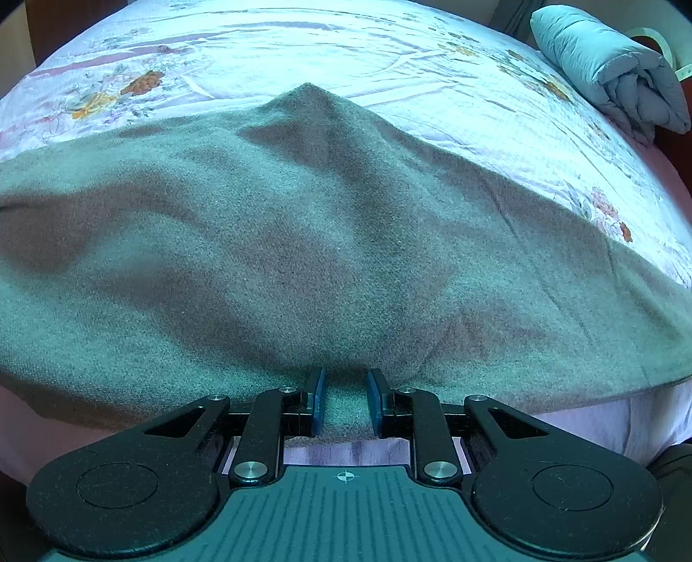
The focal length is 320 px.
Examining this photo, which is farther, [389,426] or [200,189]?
[200,189]

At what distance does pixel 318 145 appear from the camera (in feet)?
0.668

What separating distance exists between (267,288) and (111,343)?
84mm

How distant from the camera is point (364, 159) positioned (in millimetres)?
198

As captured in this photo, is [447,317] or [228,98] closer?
[447,317]

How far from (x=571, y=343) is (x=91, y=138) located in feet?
1.323

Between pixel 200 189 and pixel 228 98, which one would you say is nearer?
pixel 200 189

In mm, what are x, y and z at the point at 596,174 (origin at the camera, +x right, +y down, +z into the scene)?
(389, -195, 361)

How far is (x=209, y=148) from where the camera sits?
0.184 metres

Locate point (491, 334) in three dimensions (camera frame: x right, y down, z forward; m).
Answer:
(0.081, 0.019, 0.166)

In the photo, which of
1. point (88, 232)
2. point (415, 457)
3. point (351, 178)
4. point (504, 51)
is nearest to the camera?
point (415, 457)

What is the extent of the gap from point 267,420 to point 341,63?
42.5cm

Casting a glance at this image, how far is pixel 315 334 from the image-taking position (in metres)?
0.149

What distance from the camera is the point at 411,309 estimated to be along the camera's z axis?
0.161 meters

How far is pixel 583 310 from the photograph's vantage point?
0.207 metres

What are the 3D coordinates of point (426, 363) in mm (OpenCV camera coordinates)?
(40, 31, 154)

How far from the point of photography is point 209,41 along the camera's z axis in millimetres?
343

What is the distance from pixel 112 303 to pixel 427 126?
313 mm

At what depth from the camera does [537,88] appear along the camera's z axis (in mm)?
490

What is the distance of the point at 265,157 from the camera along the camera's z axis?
195mm

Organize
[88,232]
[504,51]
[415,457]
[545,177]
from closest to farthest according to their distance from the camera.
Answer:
1. [415,457]
2. [88,232]
3. [545,177]
4. [504,51]

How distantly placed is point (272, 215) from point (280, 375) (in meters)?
0.087

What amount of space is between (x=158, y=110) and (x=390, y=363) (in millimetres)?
326
